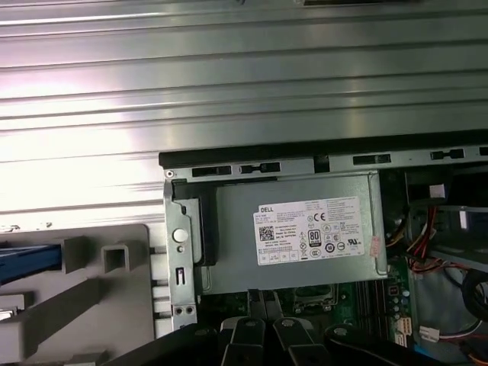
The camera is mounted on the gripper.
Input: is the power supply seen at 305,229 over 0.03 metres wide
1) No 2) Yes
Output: 2
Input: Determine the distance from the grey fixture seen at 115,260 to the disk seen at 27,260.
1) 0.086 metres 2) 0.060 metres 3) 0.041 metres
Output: 1
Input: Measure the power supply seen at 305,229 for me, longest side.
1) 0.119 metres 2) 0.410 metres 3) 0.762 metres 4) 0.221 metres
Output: 1
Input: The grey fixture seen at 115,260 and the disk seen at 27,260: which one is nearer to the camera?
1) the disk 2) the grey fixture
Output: 1
